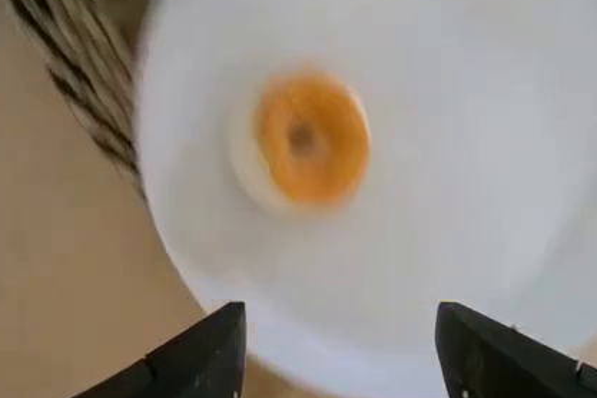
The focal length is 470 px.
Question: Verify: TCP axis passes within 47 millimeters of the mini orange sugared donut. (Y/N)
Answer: Y.

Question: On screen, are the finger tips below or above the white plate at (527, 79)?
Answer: Below.

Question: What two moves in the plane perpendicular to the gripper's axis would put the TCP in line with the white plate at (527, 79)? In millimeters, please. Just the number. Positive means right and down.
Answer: [83, -53]

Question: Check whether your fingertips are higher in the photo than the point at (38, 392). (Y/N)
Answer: Y.

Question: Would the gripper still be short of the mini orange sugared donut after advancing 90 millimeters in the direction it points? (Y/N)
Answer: N.

